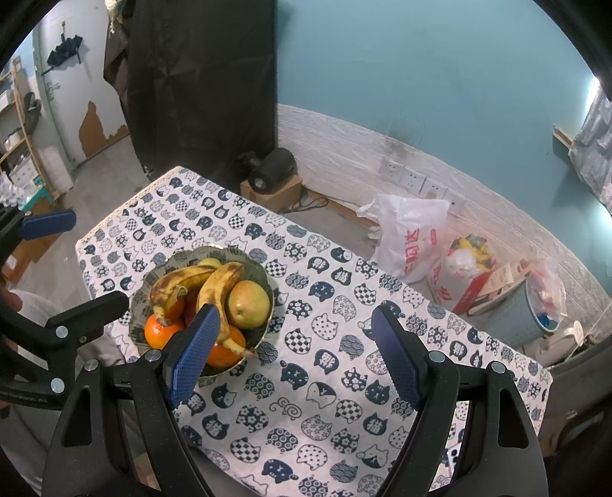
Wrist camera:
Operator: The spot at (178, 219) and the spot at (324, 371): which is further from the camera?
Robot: It would be the spot at (178, 219).
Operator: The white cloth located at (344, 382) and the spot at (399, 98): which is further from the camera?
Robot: It would be the spot at (399, 98).
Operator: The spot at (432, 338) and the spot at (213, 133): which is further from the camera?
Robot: It would be the spot at (213, 133).
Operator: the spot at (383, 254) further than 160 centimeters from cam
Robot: no
